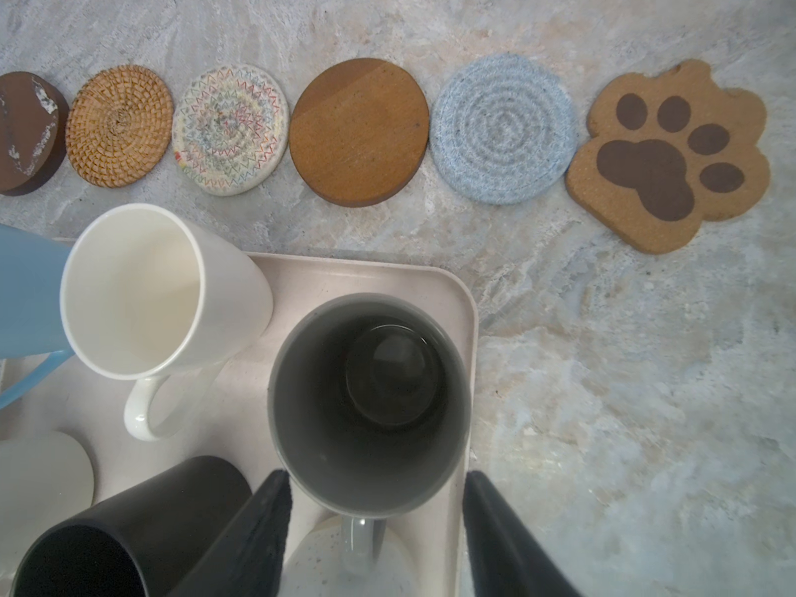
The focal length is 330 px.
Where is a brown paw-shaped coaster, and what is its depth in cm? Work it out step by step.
Pixel: (671, 166)
Endpoints: (620, 236), (719, 87)
Size in the image = √((719 − 620)² + (236 − 87)²) = 179 px
Actual size ≈ 11.4 cm
Distance from the camera = focal length × actual size ÷ size in the image = 330 × 11.4 ÷ 179 = 21.0 cm
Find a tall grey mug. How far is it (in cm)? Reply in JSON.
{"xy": [369, 388], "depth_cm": 24.0}
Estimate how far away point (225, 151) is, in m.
0.276
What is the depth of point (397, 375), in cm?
23.8
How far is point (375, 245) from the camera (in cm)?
25.6
